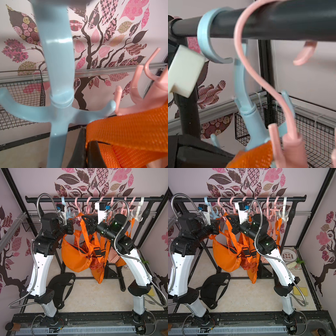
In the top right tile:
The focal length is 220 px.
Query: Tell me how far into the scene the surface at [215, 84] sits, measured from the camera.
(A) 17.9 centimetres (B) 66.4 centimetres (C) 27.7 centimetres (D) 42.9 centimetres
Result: (B)
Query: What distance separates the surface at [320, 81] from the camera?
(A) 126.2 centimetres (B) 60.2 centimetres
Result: (B)
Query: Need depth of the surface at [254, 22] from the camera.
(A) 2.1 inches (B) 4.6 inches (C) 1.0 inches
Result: (B)
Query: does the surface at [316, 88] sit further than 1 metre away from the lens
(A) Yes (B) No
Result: (B)
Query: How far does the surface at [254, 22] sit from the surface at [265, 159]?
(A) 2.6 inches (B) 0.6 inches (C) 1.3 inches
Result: (A)
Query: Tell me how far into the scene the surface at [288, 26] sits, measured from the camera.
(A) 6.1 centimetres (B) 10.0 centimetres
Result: (B)
